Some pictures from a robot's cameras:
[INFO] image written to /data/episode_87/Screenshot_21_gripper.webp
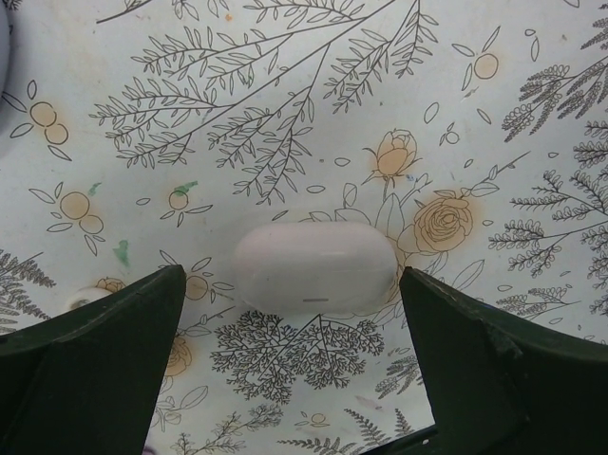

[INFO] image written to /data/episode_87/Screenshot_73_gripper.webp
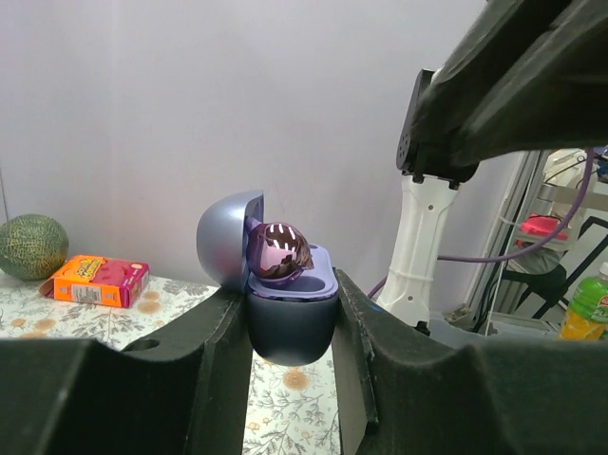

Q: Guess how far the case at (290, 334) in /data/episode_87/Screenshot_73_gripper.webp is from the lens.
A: 0.10 m
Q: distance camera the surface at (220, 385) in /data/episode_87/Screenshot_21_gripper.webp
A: 0.19 m
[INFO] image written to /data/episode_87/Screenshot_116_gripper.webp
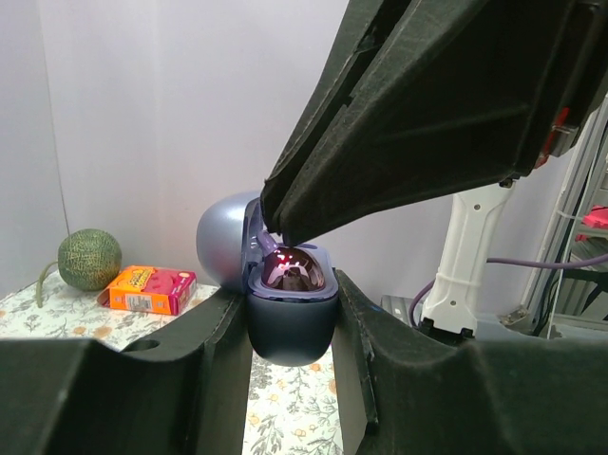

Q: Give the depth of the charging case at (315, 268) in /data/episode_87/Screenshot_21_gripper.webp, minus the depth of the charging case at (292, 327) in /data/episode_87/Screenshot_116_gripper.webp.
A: 0.04 m
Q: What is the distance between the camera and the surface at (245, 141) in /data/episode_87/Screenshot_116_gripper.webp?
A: 0.73 m
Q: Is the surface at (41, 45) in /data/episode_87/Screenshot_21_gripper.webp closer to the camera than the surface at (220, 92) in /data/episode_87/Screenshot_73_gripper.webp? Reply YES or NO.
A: YES
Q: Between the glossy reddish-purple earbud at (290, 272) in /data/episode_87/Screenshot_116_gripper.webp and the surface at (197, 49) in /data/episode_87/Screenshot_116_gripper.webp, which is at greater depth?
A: the surface at (197, 49) in /data/episode_87/Screenshot_116_gripper.webp
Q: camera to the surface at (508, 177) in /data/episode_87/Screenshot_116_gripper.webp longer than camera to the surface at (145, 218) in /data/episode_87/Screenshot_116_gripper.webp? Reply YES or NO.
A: NO
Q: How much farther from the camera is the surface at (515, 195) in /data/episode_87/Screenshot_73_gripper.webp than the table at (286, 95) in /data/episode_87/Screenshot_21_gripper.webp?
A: 0.57 m
